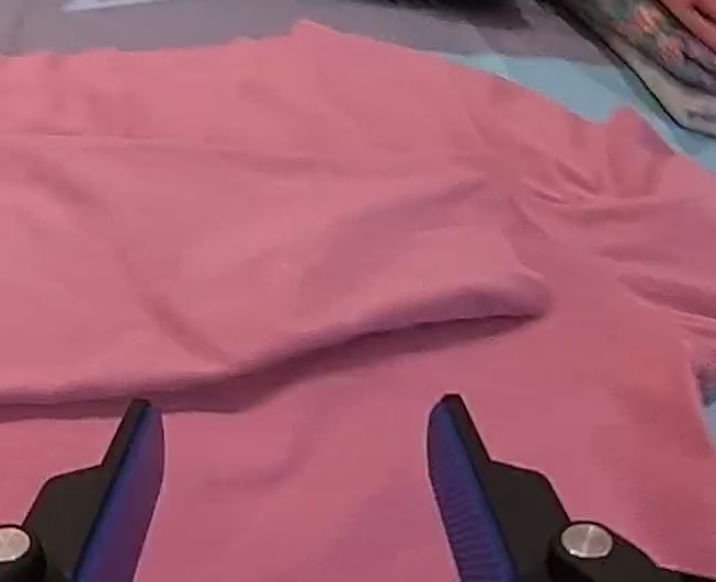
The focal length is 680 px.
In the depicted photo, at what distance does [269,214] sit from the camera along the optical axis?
0.229m

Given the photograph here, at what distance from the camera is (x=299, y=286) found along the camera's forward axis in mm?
211

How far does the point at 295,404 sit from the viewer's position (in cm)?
18.5

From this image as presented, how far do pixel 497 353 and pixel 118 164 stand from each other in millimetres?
149

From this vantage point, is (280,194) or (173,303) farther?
(280,194)

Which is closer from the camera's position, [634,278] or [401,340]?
[401,340]

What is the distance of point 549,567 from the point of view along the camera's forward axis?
7.8cm

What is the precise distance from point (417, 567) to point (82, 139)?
0.631 ft

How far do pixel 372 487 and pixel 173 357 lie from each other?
0.067 m

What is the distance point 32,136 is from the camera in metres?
0.236

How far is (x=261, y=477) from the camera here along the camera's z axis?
169 millimetres

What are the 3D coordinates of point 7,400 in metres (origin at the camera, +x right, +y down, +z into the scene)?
(-0.097, 0.032, 0.168)

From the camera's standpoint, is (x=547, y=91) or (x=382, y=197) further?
(x=547, y=91)

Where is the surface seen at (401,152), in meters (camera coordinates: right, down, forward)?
(0.017, -0.054, 0.259)

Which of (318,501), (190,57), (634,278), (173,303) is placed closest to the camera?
(318,501)

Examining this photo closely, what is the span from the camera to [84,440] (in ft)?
0.546

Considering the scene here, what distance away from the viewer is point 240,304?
20.4cm

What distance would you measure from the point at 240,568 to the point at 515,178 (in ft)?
0.588

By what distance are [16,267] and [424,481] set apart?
14.2cm

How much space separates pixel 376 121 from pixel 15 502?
19.6 cm

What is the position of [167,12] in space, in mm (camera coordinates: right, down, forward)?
(-97, -144, 317)

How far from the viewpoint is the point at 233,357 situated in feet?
0.626

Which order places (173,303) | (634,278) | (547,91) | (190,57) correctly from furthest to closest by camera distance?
(547,91), (190,57), (634,278), (173,303)
